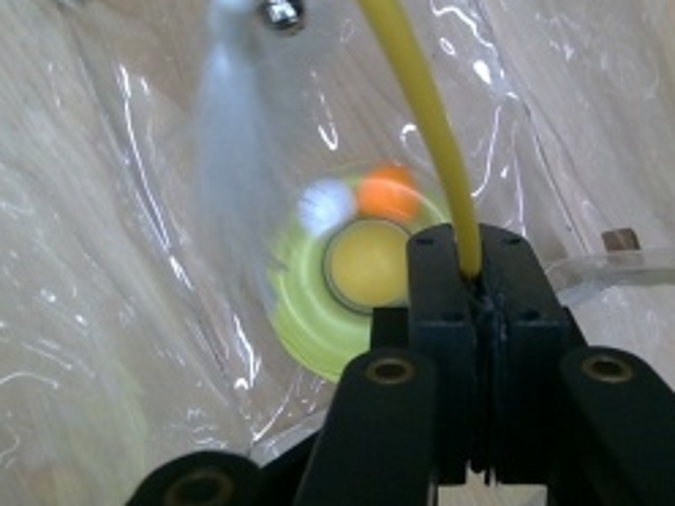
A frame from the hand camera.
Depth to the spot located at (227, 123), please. About 297 millimeters.
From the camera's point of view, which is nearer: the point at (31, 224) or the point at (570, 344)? The point at (570, 344).
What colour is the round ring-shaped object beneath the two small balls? It is lime green with a yellow centre.
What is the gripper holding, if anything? It is holding a thin, yellow, rod-like object between its jaws.
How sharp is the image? Rather soft, with some motion blur.
